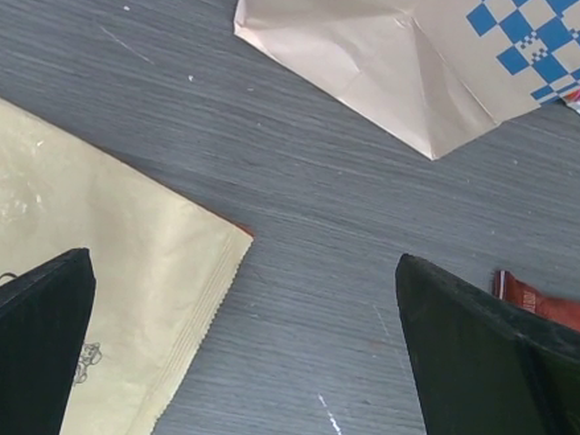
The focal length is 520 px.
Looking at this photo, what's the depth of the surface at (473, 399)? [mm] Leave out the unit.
102
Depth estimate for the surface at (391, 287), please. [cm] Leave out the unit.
32.3
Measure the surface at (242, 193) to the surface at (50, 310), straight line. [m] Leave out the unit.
0.193
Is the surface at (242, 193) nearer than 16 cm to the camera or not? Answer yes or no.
No.
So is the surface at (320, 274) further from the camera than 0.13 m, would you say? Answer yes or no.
Yes.
